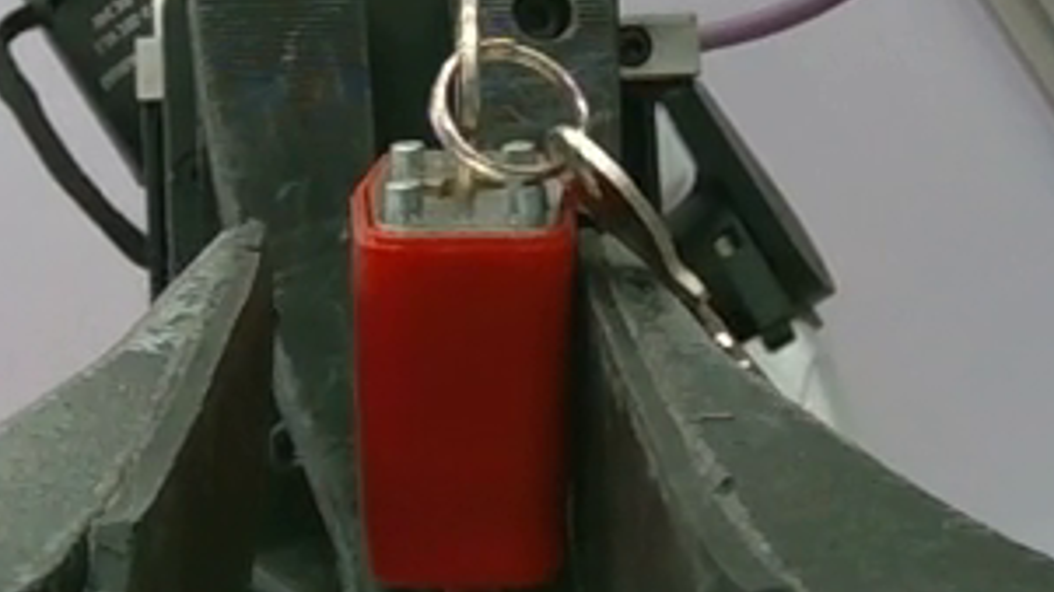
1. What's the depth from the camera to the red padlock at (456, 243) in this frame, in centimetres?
11.8
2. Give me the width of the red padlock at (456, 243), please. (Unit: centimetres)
1.7
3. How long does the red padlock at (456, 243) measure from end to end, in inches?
1.3
